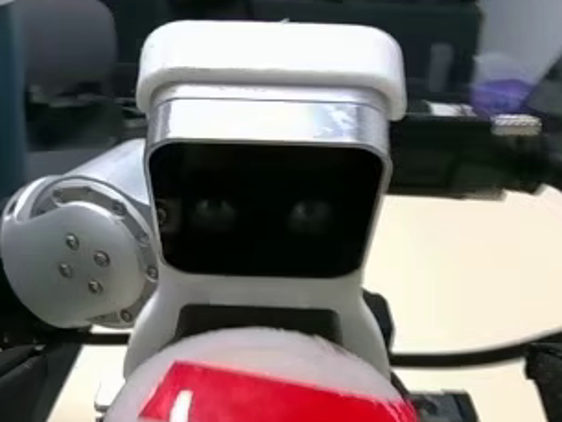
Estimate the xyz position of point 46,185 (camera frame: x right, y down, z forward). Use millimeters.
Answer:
(-77, -8, 235)

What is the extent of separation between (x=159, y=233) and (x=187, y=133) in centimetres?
2.6

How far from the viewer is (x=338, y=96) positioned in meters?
0.12

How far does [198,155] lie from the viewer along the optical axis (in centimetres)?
11.7

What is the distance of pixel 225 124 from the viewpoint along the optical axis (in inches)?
4.55

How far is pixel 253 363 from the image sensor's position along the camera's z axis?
0.10 m

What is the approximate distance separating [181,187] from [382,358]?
7.0cm

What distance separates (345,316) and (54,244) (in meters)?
0.12

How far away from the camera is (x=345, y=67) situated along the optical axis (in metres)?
0.12

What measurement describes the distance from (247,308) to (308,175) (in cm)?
4.0

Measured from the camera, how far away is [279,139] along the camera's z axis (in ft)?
0.38

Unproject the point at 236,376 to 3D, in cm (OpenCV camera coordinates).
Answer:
(-0.6, 2.2, 9.3)

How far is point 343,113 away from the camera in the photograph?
0.12m

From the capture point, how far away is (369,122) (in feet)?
0.39

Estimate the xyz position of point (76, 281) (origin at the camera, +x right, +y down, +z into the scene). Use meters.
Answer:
(-0.067, 0.023, 0.231)

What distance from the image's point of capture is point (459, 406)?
137 millimetres
